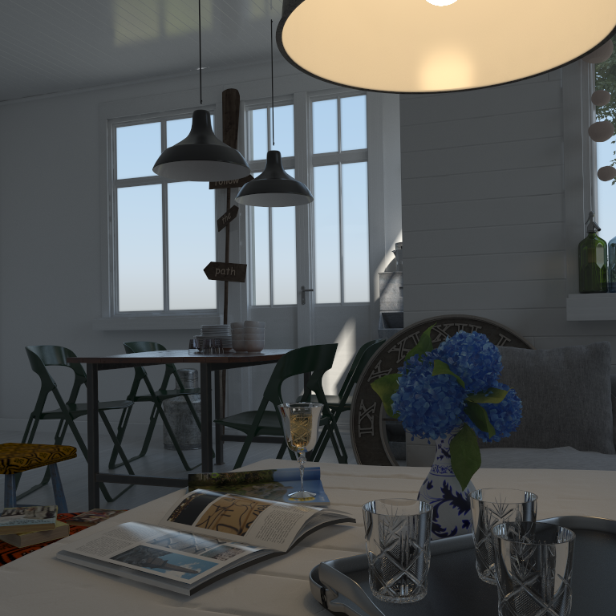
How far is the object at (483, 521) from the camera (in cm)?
100.2
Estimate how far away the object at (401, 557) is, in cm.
95.0
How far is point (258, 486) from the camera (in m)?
1.510
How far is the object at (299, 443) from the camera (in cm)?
149.5
